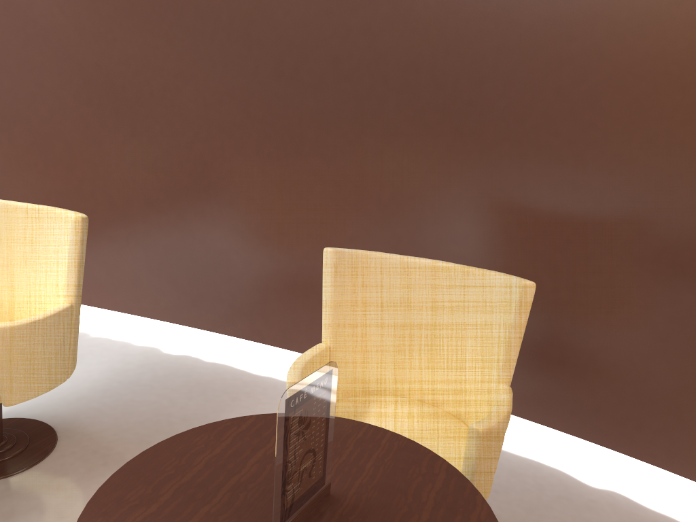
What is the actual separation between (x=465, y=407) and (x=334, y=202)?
1399mm

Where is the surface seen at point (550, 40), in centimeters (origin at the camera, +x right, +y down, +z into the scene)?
(84, -92, 250)

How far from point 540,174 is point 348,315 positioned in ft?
3.64

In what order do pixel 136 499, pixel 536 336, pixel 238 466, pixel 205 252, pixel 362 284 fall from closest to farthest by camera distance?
pixel 136 499 < pixel 238 466 < pixel 362 284 < pixel 536 336 < pixel 205 252

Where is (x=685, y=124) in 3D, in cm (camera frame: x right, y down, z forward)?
(128, -52, 229)

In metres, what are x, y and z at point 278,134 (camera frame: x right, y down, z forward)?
(-0.37, -0.67, 3.19)

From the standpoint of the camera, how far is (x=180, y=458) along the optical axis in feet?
4.72

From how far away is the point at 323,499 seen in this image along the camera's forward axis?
1320mm

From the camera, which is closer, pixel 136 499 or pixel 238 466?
pixel 136 499

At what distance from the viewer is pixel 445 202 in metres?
2.88

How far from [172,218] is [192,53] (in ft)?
3.09

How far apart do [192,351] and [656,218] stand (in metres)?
2.57

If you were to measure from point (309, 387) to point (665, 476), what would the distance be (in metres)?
2.20

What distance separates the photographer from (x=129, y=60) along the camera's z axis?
341cm

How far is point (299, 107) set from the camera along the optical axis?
311cm

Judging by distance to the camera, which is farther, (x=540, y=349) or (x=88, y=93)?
(x=88, y=93)

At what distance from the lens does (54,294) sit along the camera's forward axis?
2633mm

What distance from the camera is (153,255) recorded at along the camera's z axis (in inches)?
144

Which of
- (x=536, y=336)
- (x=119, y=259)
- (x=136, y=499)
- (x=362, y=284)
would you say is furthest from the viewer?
(x=119, y=259)

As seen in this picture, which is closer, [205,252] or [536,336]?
[536,336]

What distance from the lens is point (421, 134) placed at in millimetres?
2864

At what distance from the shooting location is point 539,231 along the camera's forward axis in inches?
106

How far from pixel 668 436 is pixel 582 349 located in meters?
0.48
